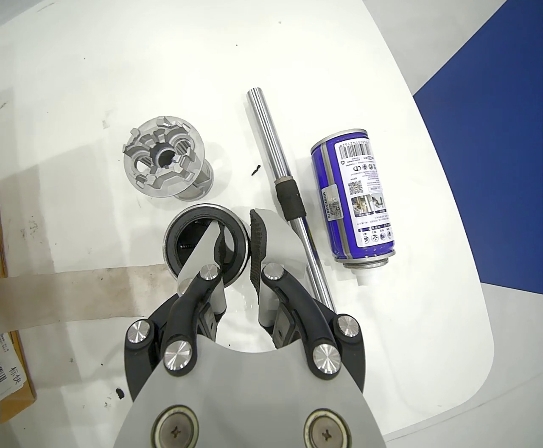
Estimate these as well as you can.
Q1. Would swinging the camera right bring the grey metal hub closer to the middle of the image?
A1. no

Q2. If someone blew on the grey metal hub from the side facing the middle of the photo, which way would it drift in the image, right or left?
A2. left

